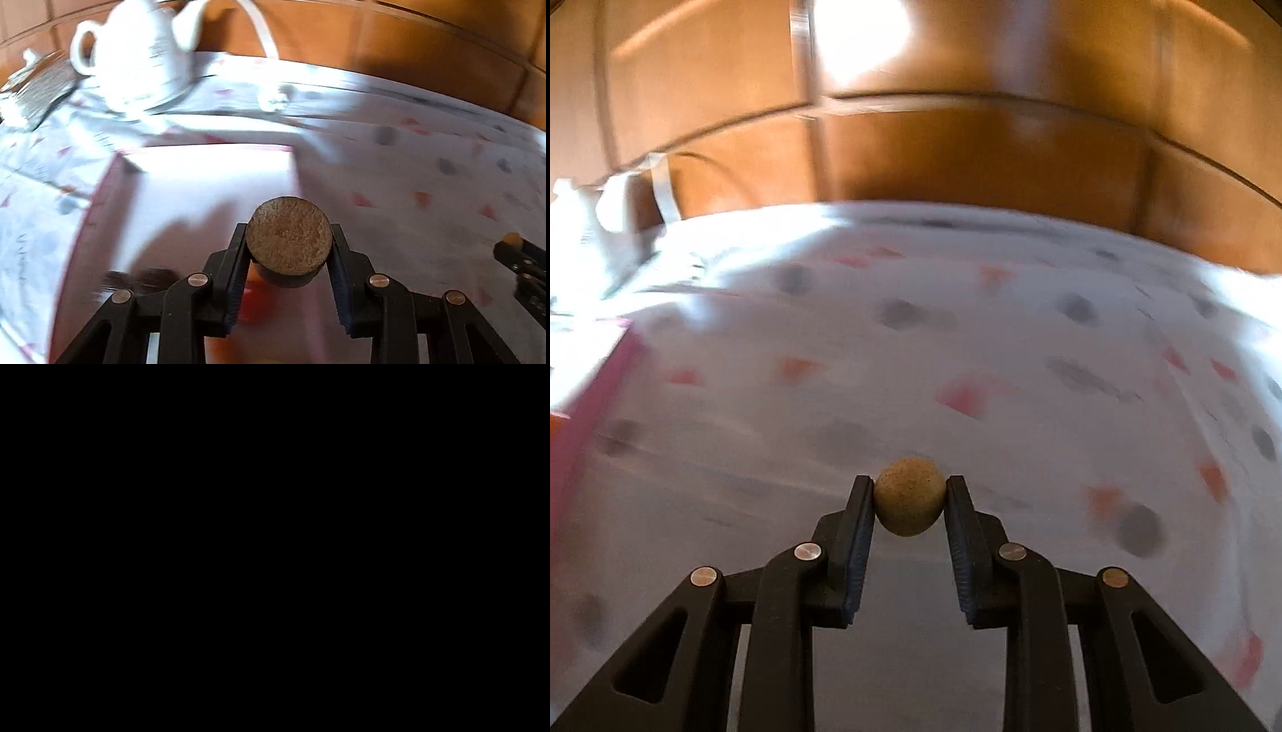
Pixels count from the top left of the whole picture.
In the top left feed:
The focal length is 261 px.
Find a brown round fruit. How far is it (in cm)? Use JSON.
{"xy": [289, 237], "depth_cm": 10.0}
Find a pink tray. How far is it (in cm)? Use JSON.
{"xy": [94, 208], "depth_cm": 18.6}
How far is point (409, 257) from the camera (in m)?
0.206
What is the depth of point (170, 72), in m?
0.329
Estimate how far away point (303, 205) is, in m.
0.108
